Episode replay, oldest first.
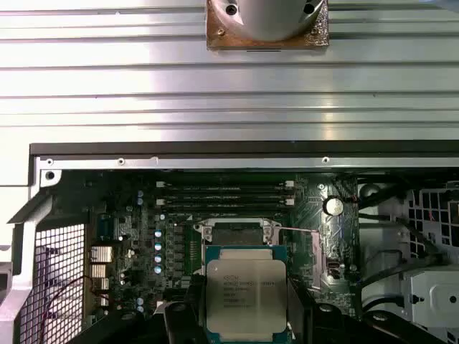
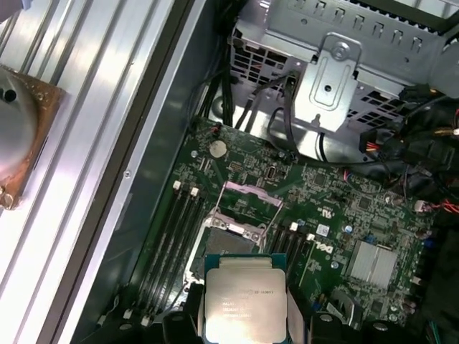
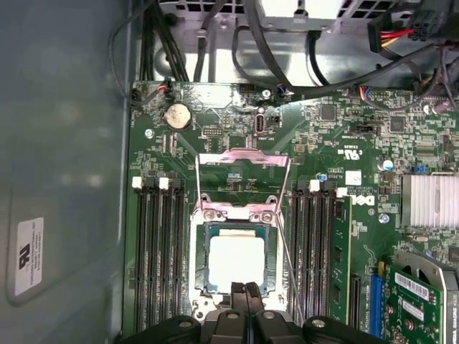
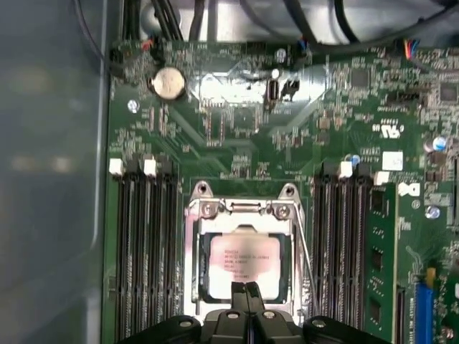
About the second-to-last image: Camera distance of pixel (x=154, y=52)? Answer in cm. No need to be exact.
25 cm
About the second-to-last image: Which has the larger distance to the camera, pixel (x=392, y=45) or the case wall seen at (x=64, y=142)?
Pixel (x=392, y=45)
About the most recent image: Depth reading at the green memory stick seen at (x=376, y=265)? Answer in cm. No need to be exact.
16 cm
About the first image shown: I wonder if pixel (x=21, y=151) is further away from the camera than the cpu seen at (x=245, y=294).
Yes
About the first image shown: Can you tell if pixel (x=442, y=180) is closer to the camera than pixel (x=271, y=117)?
Yes
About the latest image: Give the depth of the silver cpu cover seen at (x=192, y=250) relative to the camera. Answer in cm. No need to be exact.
18 cm
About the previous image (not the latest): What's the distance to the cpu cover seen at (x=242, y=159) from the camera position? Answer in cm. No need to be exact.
23 cm
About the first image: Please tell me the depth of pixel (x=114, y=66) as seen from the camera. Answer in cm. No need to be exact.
38 cm
